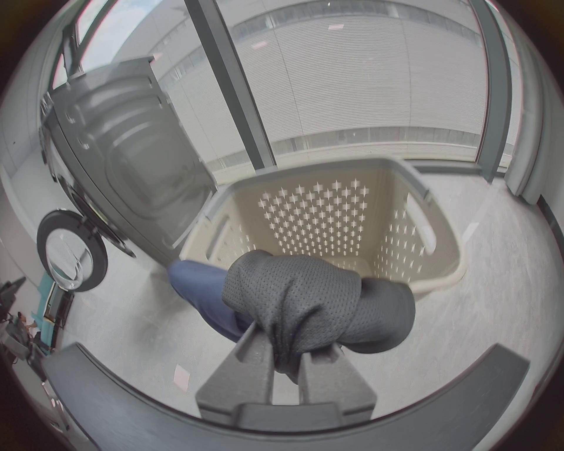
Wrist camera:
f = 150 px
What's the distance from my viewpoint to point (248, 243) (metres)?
Depth: 0.40 metres.
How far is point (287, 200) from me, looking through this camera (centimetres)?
Estimated at 36 centimetres.
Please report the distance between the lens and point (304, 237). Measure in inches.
Somewhere near 18 inches.
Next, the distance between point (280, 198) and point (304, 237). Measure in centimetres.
Approximately 16 centimetres.
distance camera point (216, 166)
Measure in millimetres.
Close to 1018 millimetres.
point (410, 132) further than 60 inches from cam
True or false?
False.
